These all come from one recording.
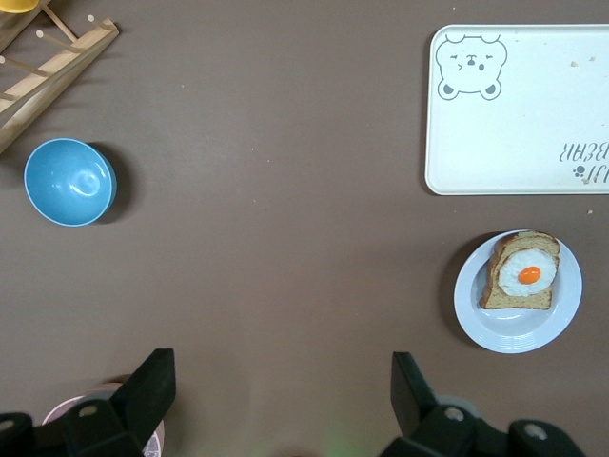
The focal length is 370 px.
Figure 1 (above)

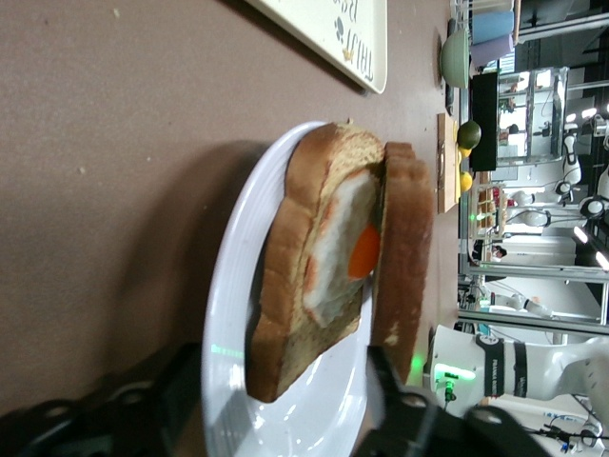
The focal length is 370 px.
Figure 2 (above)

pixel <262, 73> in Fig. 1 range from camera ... 59 cm
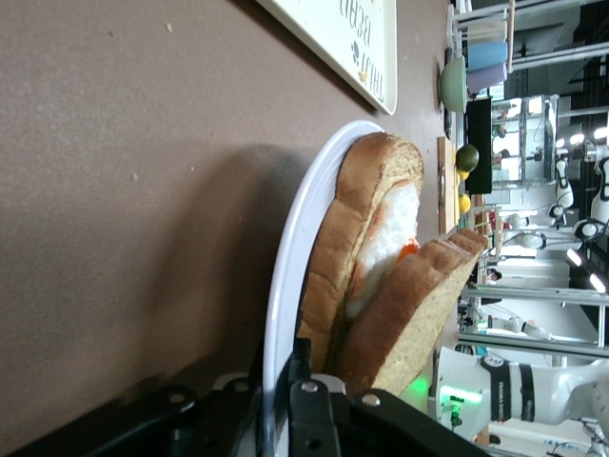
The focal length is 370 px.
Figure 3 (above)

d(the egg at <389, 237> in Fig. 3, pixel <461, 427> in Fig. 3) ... 77 cm
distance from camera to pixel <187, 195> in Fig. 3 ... 14 cm
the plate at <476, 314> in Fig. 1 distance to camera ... 64 cm
